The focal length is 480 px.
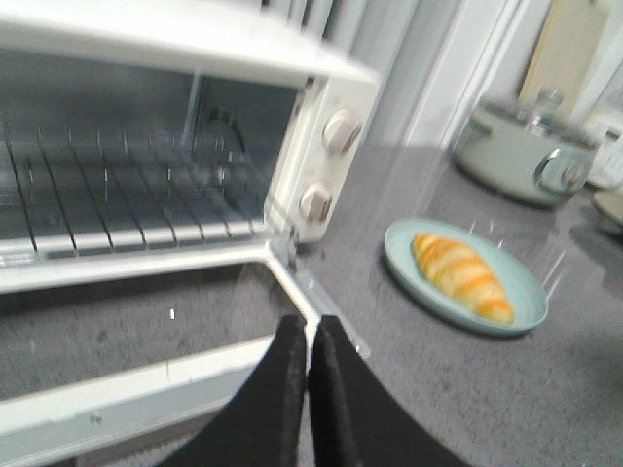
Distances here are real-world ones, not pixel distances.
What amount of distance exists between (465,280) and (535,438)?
0.17 meters

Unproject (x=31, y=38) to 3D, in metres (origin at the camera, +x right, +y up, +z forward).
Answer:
(-0.161, 0.101, 0.278)

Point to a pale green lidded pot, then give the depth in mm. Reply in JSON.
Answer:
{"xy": [516, 150], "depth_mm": 857}

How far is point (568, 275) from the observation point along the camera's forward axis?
2.272 feet

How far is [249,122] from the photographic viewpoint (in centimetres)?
49.5

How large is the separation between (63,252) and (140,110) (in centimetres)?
23.0

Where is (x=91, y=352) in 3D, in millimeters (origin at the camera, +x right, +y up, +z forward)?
(-156, -98, 342)

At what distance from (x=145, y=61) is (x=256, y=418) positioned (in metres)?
0.30

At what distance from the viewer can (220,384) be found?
1.013ft

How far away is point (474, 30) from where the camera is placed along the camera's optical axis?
92.6 centimetres

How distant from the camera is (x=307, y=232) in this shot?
48.0 centimetres

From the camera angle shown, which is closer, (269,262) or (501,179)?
(269,262)

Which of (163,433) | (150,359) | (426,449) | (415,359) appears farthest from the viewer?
(415,359)

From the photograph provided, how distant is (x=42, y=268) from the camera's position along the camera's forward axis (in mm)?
342

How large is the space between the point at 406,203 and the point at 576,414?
37.4 cm

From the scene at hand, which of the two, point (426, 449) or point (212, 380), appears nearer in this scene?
point (426, 449)

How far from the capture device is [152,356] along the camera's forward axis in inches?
13.96

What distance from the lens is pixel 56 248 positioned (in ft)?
1.18
